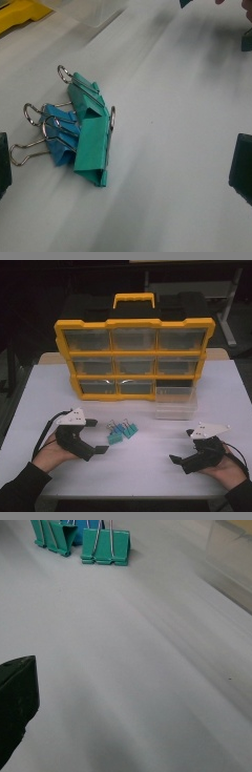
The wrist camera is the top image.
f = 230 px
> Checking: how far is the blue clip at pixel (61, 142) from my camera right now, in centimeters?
14.5 cm
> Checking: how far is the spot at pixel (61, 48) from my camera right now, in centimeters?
24.4 cm
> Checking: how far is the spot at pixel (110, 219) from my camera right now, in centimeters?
14.6 cm
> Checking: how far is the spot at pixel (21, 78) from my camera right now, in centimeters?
20.5 cm
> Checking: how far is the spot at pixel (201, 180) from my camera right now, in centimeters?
18.0 cm
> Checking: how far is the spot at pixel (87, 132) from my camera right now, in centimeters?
15.6 cm
